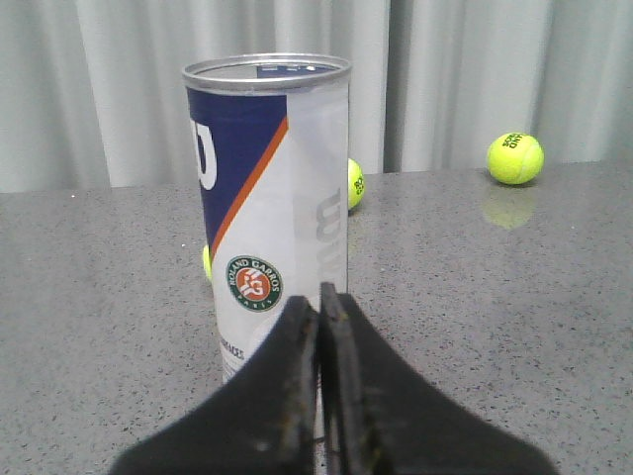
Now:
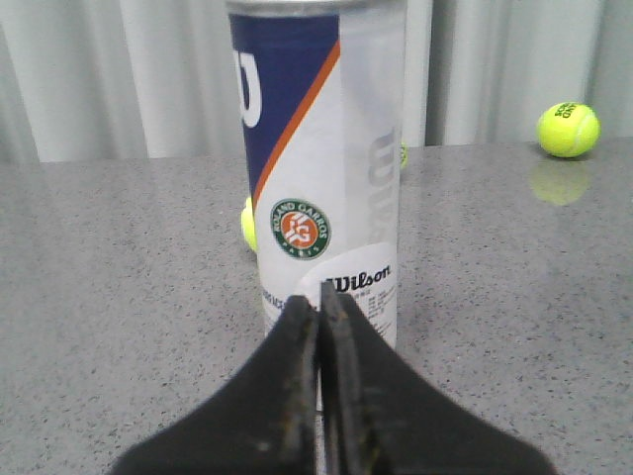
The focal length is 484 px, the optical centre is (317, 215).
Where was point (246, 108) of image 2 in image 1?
[203, 172]
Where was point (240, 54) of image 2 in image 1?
[197, 124]
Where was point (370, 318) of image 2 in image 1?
hidden
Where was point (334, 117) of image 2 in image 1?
[283, 184]
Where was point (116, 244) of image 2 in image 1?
[76, 281]
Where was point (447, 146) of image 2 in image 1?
[404, 173]
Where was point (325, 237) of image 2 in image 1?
[278, 290]
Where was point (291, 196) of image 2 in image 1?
[245, 253]
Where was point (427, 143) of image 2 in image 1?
[386, 170]
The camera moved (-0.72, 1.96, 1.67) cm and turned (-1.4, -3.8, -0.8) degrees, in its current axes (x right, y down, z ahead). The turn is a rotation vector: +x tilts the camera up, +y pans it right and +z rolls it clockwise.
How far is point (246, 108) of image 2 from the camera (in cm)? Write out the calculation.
Match in image 1: (203, 172)
Lens distortion: small
Without the rotation = (203, 172) rotated by (1.4, 3.8, 0.8) degrees = (237, 159)
Parallax in y = 159 − 108 = 51 px
Pixels from centre = 159 − 215 = -56 px
Depth = (focal length × move down − pixels from centre × move ahead) ÷ parallax = (484 × 1.96 − (-56) × 1.67) ÷ 51 = (948.64 − (-93.52)) ÷ 51 = 1042.16 ÷ 51 = 20.4 cm
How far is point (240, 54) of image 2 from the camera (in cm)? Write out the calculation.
Match in image 1: (197, 124)
Lens distortion: small
Without the rotation = (197, 124) rotated by (1.4, 3.8, 0.8) degrees = (231, 112)
Parallax in y = 112 − 54 = 58 px
Pixels from centre = 112 − 215 = -103 px
Depth = (focal length × move down − pixels from centre × move ahead) ÷ parallax = (484 × 1.96 − (-103) × 1.67) ÷ 58 = (948.64 − (-172.01)) ÷ 58 = 1120.65 ÷ 58 = 19.3 cm
